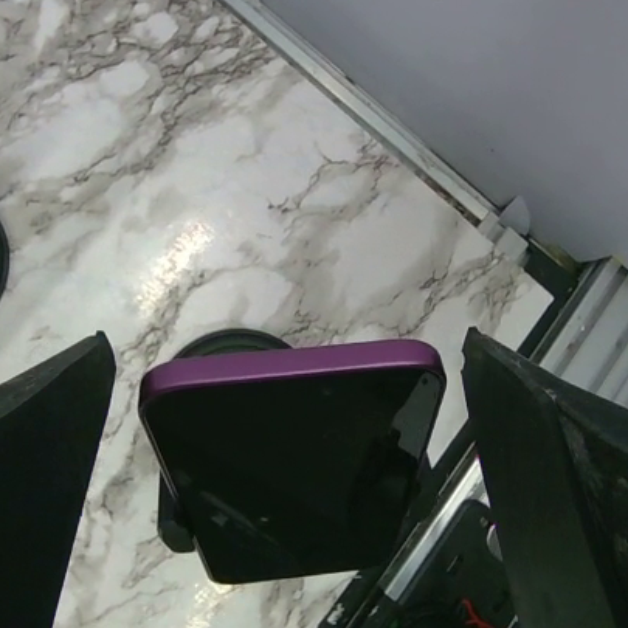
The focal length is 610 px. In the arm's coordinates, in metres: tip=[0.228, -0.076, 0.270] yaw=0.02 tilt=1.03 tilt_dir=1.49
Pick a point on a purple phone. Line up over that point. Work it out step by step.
Purple phone: at (292, 450)
Going straight down, the gripper lands at: (286, 352)
Error right in the image ~ 0.003 m
Error up in the image ~ -0.024 m
Image right, in the arm's axes = (cos(yaw), sin(yaw)) = (cos(0.02), sin(0.02)) = (1.000, 0.020)
Image up, in the arm's axes = (-sin(yaw), cos(yaw)) = (-0.020, 1.000)
Move = error right * image right + error up * image up = 0.003 * (1.000, 0.020) + (-0.024) * (-0.020, 1.000) = (0.003, -0.024) m
Goal = tip + move = (0.228, -0.076) + (0.003, -0.024) = (0.231, -0.100) m
Length of the move = sqrt(0.003**2 + (-0.024)**2) = 0.024 m
Lined up before moving (within 0.02 m)? 0.024 >= 0.02, so no
